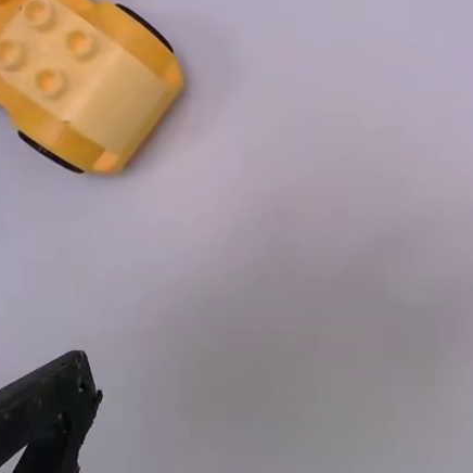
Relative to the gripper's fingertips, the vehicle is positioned 0.071 meters to the left, 0.054 meters up and 0.075 meters forward.
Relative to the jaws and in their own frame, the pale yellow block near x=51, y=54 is 0.081 meters to the left, 0.061 meters up and 0.076 meters forward.
